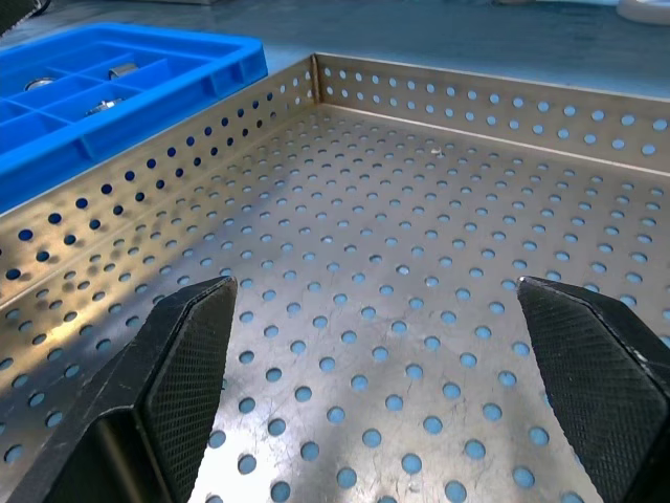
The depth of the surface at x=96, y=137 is 21.7 cm.
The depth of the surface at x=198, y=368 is 7.6 cm.
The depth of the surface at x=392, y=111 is 30.9 cm.
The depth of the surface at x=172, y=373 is 6.6 cm.
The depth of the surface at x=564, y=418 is 8.1 cm.
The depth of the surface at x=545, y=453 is 13.1 cm.
